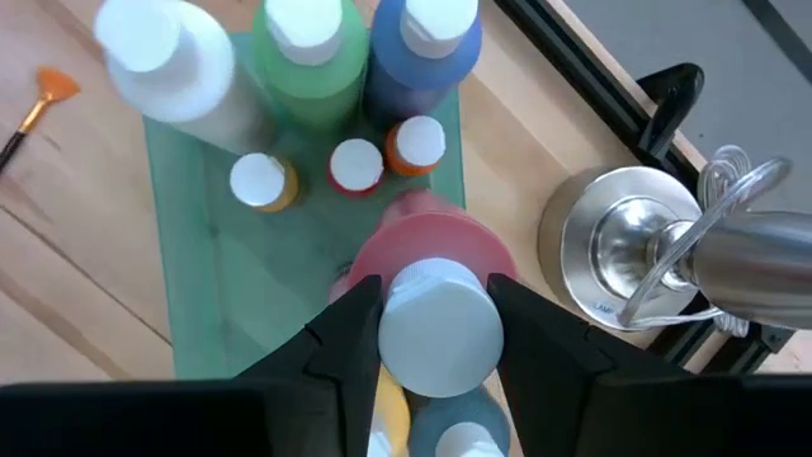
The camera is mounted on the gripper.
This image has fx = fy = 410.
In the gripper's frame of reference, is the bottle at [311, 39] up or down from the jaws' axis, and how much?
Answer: It's 6.6 cm up.
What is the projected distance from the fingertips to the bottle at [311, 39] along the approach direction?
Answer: The bottle at [311, 39] is 6.7 cm ahead.
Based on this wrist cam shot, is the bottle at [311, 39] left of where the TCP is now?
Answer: yes
